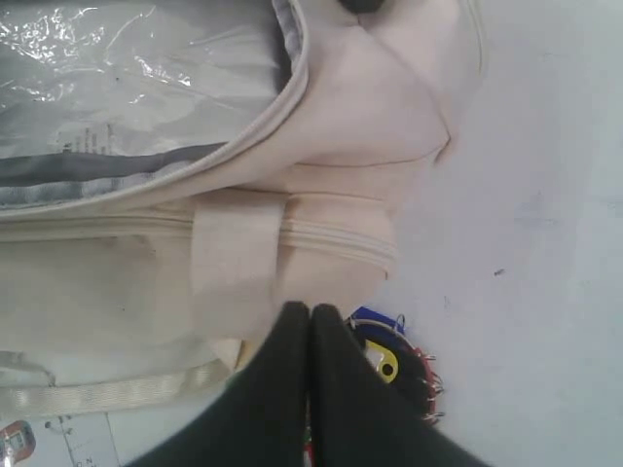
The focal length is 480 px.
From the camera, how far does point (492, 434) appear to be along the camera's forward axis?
310 millimetres

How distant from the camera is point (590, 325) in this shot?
32.5 cm

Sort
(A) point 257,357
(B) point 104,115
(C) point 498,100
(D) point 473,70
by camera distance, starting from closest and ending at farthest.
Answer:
(A) point 257,357, (D) point 473,70, (B) point 104,115, (C) point 498,100

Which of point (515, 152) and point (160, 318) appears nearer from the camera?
point (160, 318)

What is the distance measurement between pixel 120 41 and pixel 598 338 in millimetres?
381

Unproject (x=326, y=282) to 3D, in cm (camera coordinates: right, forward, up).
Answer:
(0.7, 22.3, -3.2)

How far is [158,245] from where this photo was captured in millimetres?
236

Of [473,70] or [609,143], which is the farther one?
[609,143]

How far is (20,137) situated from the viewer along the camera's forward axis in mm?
307

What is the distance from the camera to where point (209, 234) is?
0.700 feet

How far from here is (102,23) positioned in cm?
34.1

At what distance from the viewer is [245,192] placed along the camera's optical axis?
21.6 cm

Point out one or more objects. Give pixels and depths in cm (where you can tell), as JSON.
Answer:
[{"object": "bag", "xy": [350, 126], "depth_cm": 18.6}, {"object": "table", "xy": [546, 195], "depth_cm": 35.8}, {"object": "handle band", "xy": [238, 255]}, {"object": "tags", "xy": [388, 361], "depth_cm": 30.9}]

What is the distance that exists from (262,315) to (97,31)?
243mm

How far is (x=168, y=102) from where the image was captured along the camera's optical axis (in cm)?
31.5

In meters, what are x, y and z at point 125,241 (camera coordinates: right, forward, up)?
(-0.091, 0.236, -0.014)

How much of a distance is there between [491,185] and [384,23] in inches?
7.59

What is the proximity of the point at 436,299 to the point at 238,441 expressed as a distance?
295 mm
